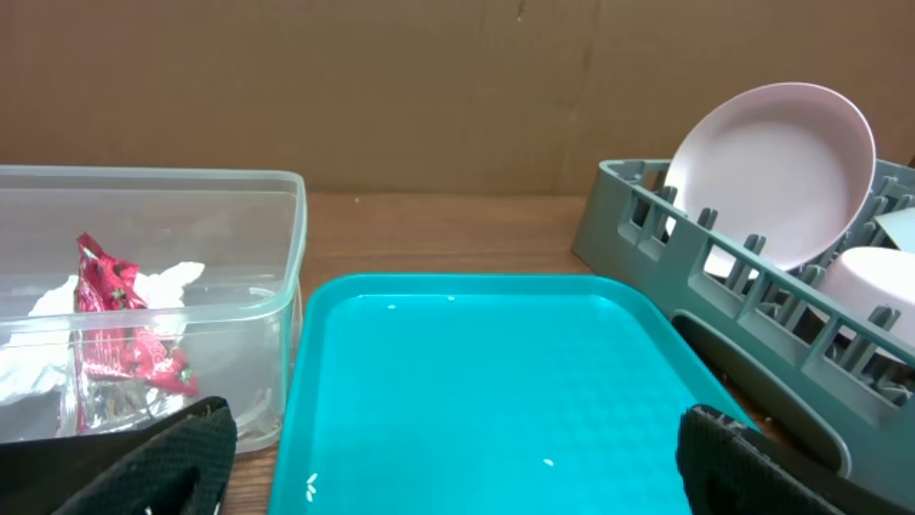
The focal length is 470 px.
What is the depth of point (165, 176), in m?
0.34
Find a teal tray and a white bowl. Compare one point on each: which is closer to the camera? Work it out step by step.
Teal tray: at (496, 391), depth ≈ 32.7 cm
White bowl: at (774, 163), depth ≈ 42.8 cm
Comparison: 32.7 < 42.8
Answer: teal tray
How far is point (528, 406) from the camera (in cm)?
31.7
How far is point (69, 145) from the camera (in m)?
0.51
